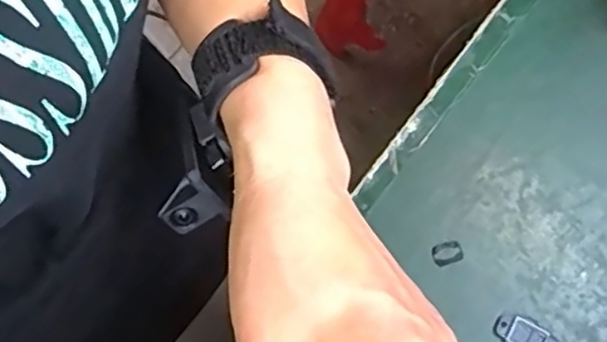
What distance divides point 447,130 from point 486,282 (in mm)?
79

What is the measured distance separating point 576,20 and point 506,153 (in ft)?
0.289

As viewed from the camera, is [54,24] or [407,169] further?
[407,169]

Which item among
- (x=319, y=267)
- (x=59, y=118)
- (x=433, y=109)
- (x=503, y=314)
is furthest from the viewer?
(x=433, y=109)

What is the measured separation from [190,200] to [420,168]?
11.6cm

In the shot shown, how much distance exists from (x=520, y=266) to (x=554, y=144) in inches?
2.64

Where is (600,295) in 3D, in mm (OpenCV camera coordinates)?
(142, 59, 303)

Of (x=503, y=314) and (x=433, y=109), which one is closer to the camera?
(x=503, y=314)

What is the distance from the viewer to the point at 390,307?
7.89 inches

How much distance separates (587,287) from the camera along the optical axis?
0.999ft

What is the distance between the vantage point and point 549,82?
33.7 cm

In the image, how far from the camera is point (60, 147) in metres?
0.245

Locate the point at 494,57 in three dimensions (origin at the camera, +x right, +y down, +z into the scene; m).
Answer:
(0.100, -0.059, 0.340)

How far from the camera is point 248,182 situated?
231mm

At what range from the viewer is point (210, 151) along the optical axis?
0.281 meters

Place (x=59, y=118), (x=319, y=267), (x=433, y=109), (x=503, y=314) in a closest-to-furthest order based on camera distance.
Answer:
(x=319, y=267)
(x=59, y=118)
(x=503, y=314)
(x=433, y=109)

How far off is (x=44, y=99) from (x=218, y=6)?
0.298 feet

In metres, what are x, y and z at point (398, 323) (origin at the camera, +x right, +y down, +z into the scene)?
(0.029, 0.047, 0.197)

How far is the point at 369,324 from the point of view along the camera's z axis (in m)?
0.196

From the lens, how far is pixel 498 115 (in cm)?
33.1

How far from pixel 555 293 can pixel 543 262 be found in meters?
0.015

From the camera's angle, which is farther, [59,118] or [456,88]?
[456,88]

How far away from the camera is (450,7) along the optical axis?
3.723ft
